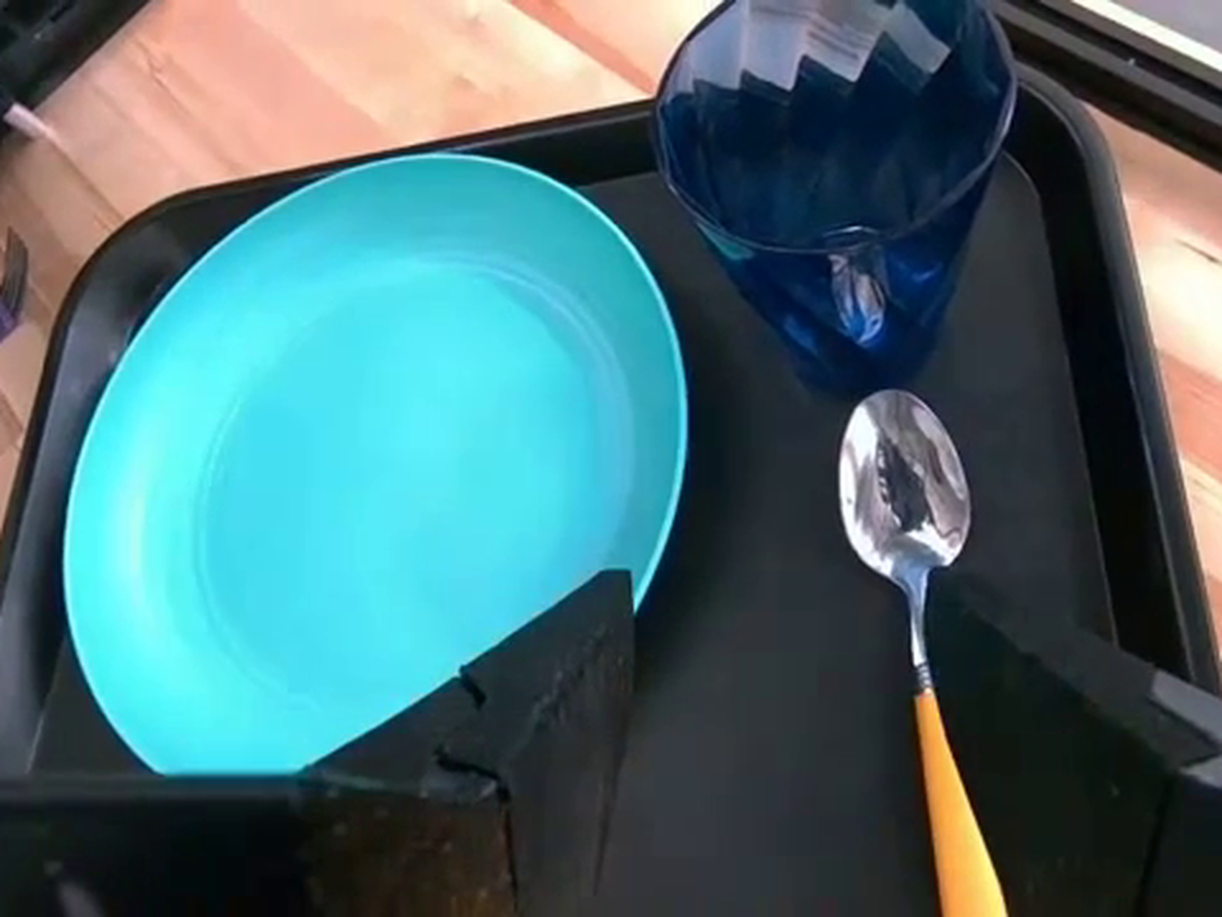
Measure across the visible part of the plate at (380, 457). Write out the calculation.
True span ≈ 26.1 cm
Edge pixels: (67, 594), (663, 300)
Span in the image = √((663 − 67)² + (594 − 300)²) = 665 px
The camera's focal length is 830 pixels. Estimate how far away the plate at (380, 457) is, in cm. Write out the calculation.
Depth = focal length × true span / span in the image = 830 × 26.1 / 665 = 32.6 cm
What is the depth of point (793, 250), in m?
0.200
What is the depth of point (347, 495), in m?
0.337
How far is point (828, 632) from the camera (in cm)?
27.6
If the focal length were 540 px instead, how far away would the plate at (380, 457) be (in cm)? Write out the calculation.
Depth = focal length × true span / span in the image = 540 × 26.1 / 665 = 21.2 cm
